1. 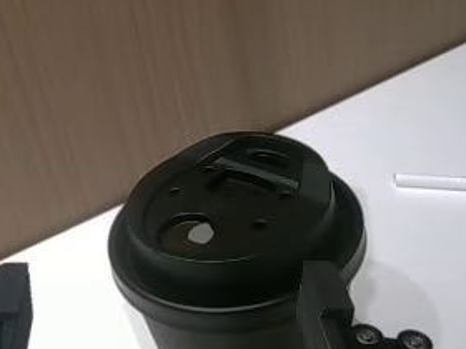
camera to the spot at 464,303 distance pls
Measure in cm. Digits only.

29.1

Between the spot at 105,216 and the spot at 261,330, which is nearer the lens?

spot at 261,330

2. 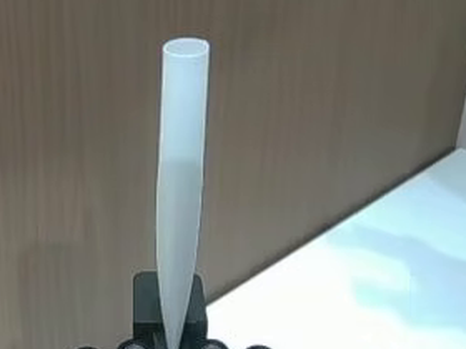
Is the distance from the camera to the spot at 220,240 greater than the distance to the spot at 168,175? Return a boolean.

True

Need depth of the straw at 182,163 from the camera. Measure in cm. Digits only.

14.1

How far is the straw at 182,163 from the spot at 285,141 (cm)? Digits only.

39.8

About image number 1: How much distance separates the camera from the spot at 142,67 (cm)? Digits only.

39.3

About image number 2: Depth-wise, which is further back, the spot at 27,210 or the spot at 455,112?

spot at 455,112

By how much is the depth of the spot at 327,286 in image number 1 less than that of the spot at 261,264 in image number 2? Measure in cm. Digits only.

40.5

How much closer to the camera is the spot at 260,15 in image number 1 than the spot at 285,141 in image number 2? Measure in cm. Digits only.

10.8

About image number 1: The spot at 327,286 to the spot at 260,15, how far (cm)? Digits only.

28.9

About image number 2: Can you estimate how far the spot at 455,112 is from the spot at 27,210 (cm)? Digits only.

59.0

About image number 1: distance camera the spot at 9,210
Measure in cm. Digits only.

38.1

